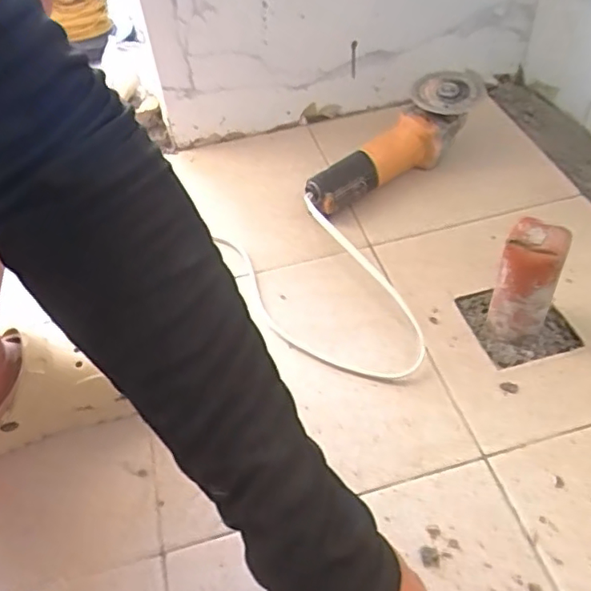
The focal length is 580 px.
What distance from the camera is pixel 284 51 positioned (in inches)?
31.81

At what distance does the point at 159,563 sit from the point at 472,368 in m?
0.349

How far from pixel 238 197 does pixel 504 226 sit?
1.147 ft

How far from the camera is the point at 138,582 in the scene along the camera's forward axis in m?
0.477

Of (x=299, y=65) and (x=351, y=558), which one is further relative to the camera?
(x=299, y=65)

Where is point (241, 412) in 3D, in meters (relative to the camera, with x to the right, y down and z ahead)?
(-0.026, 0.056, 0.277)

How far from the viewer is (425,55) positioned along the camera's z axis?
2.739 feet

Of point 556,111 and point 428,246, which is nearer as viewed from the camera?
point 428,246

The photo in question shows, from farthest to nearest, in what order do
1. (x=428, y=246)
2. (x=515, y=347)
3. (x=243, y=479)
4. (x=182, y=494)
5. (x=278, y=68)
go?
1. (x=278, y=68)
2. (x=428, y=246)
3. (x=515, y=347)
4. (x=182, y=494)
5. (x=243, y=479)

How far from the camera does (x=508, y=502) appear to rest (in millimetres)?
501

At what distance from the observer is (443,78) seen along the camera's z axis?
754 mm

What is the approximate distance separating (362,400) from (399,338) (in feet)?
0.284

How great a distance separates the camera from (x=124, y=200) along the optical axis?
266 millimetres

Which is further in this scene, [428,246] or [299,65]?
[299,65]

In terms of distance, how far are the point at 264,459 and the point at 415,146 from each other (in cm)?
58.6

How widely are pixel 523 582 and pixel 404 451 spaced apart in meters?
0.140

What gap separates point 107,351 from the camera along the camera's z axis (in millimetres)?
291

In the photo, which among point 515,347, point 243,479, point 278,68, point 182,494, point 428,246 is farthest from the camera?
point 278,68

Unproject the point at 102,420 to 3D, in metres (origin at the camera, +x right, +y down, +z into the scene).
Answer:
(-0.190, 0.123, 0.569)

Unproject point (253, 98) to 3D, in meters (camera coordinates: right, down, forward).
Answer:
(-0.063, -0.293, 0.859)

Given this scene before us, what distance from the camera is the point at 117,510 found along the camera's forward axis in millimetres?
523

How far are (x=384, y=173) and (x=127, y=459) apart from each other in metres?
0.498

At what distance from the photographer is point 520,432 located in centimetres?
53.8
